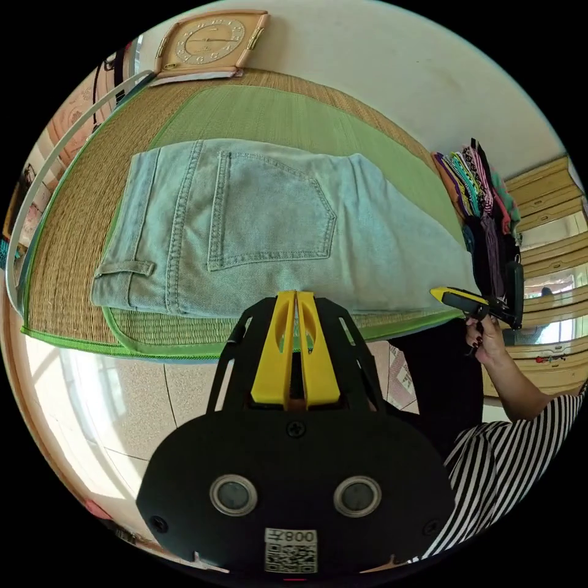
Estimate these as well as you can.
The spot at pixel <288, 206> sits 10.8 in from the camera.
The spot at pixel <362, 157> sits 13.6 in from the camera.
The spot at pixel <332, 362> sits 3.0 in from the camera.
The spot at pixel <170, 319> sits 8.0 in from the camera.
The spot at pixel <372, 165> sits 14.0 in from the camera.
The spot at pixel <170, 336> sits 7.9 in from the camera.
